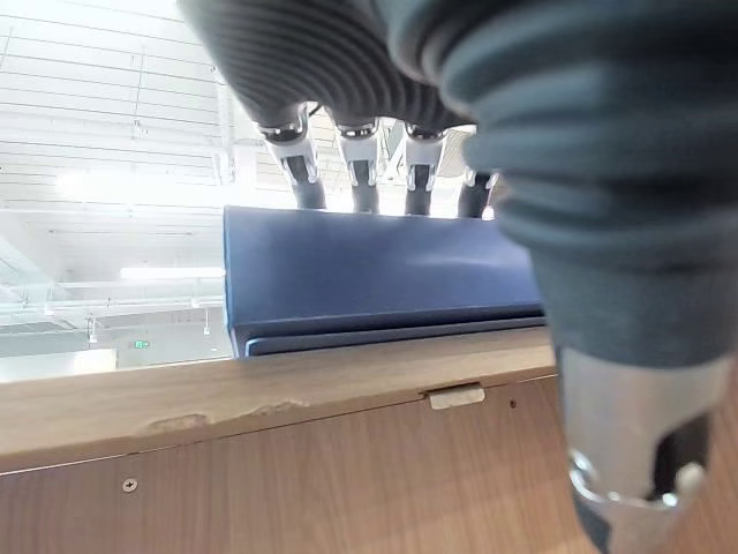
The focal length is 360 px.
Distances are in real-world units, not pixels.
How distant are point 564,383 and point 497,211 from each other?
1.35 inches

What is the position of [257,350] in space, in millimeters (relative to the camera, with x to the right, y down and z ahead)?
(-33, 14, 98)

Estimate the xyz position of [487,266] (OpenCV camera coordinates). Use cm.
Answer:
(4.1, -1.2, 13.4)

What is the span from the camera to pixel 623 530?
6.6cm

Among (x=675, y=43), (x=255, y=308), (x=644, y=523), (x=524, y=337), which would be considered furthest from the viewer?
(x=524, y=337)

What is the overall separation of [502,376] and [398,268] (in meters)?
0.048

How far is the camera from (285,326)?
0.329 ft

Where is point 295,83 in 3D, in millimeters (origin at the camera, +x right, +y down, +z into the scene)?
(-19, -49, 83)

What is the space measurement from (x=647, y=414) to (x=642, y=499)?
18mm

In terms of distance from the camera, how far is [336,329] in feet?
0.351

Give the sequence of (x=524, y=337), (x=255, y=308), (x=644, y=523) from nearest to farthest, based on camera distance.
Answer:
(x=644, y=523) → (x=255, y=308) → (x=524, y=337)

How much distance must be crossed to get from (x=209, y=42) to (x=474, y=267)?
0.100 metres

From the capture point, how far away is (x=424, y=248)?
5.25 inches

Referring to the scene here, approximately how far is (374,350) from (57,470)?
0.452 feet

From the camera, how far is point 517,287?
0.130 m

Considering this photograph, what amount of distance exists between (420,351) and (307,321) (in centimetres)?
3.5

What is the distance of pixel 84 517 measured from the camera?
0.144 metres

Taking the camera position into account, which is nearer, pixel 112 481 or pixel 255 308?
pixel 255 308

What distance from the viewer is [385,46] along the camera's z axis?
2.81 inches

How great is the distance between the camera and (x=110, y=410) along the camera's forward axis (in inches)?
3.24

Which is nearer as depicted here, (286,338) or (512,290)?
(286,338)

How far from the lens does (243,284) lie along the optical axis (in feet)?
0.347

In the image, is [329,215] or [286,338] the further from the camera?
[329,215]
